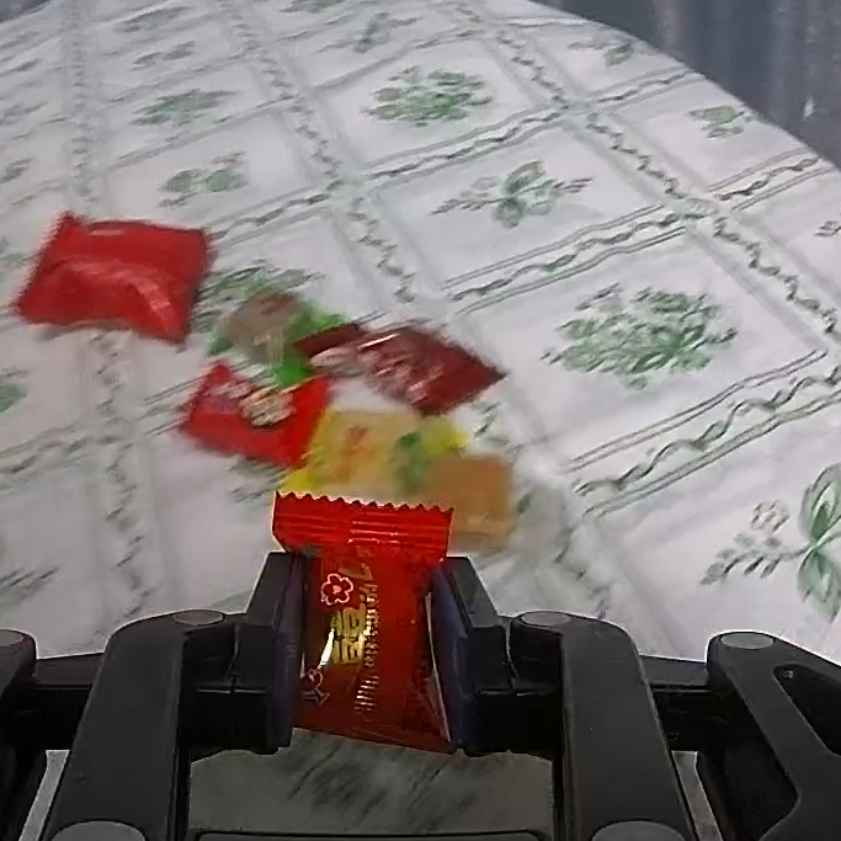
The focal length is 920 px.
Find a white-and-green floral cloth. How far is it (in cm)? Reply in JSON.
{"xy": [762, 409], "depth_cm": 22.4}
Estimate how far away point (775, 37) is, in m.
1.089
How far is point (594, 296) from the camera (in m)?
0.276
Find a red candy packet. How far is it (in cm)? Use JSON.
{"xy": [106, 276], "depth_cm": 30.6}
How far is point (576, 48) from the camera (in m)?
0.403
